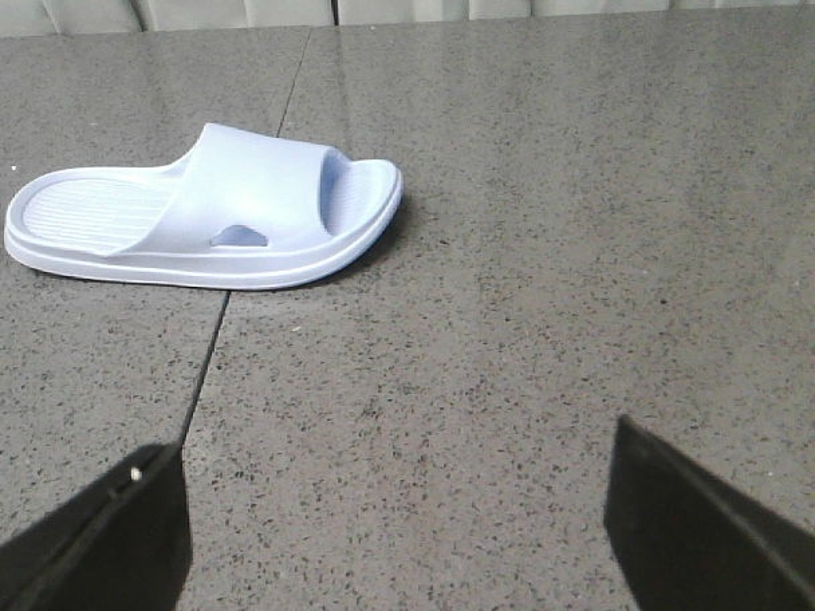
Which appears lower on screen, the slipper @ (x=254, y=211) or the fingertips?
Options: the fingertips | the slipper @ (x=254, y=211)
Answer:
the fingertips
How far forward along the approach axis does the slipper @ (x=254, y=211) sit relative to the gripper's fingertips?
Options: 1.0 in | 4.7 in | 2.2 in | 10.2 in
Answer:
10.2 in
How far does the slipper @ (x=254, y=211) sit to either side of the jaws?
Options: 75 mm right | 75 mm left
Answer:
75 mm left
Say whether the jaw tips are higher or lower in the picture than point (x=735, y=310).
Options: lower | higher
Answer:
lower
